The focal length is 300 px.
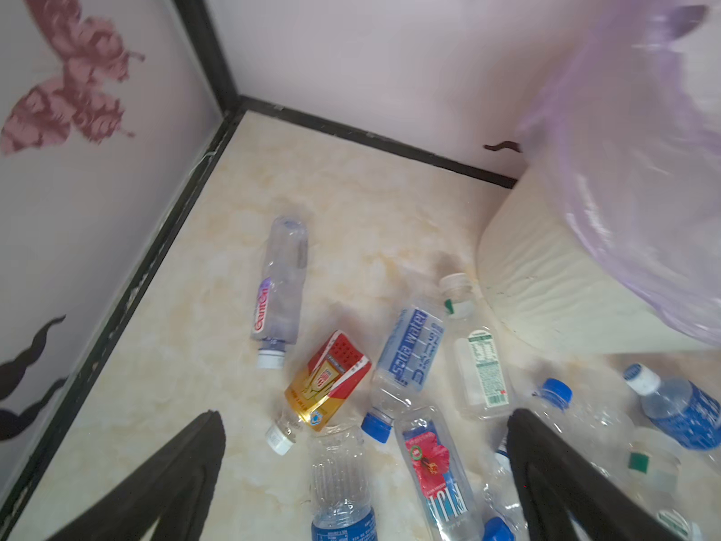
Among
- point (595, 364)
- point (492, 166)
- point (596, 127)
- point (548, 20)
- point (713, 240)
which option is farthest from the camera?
point (492, 166)

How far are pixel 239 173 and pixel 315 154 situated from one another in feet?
0.415

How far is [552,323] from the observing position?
0.333m

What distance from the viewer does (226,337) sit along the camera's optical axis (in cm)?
40.4

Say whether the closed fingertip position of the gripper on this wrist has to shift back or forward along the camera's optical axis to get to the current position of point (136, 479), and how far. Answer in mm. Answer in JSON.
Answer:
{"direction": "back", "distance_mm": 28}

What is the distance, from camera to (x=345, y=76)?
1.503 ft

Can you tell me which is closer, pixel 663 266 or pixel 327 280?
pixel 663 266

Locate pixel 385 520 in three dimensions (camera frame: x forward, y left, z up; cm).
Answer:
(34.8, -2.8, -26.0)

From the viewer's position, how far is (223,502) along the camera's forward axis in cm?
34.6

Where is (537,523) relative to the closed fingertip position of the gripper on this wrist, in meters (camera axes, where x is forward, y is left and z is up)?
(-0.013, -0.047, -0.016)

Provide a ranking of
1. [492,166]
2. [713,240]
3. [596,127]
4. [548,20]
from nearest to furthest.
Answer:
1. [713,240]
2. [596,127]
3. [548,20]
4. [492,166]

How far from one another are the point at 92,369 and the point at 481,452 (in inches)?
19.94

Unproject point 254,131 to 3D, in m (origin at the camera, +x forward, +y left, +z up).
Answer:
(0.513, 0.183, 0.224)

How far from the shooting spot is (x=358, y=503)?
30.9 centimetres

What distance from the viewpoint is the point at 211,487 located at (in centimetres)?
9.3

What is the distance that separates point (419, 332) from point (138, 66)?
0.471 metres

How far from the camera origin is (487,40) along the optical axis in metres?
0.364

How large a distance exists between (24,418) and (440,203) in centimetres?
60.8

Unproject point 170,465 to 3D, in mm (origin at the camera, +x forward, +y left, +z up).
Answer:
(73, 45, -43)

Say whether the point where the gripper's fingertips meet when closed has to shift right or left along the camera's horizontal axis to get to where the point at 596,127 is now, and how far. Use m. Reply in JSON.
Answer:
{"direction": "right", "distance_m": 0.146}

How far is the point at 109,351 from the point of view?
0.400 m

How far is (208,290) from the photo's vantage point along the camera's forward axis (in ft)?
1.385

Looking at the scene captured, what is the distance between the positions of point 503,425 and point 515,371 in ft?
0.216

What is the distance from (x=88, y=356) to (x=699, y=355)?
848 mm

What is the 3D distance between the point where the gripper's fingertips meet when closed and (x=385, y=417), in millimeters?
273

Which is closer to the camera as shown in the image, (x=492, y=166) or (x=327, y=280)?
(x=327, y=280)
